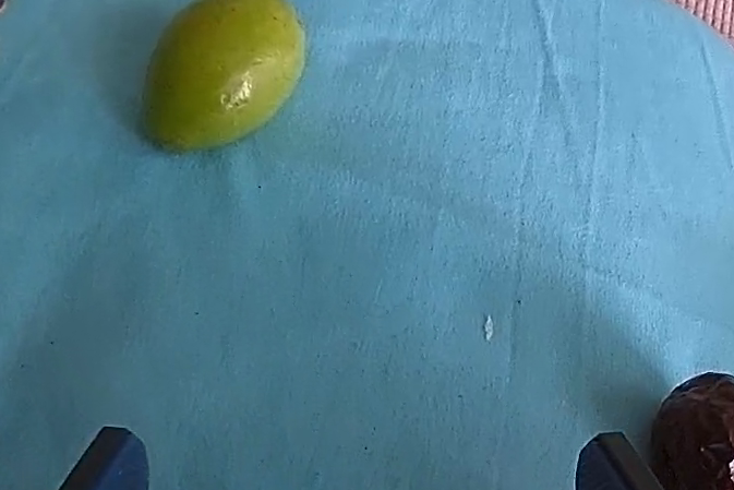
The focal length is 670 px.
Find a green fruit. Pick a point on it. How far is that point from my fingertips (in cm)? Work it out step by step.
Where the fingertips would meet: at (357, 429), depth ≈ 13.1 cm
Green fruit: at (228, 58), depth ≈ 16.1 cm
Ahead = object depth - fingertip depth = 16.1 - 13.1 = 3.0 cm
Right of the fingertips ≈ -3.2 cm
Down from the fingertips ≈ -8.4 cm
Straight-line distance = √(ahead² + right² + down²) = √(3.0² + (-3.2)² + (-8.4)²) = 9.5 cm
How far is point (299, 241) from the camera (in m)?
0.170
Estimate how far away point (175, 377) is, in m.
0.144
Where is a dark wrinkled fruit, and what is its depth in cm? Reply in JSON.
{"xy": [707, 438], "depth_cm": 15.0}
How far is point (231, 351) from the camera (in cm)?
15.1
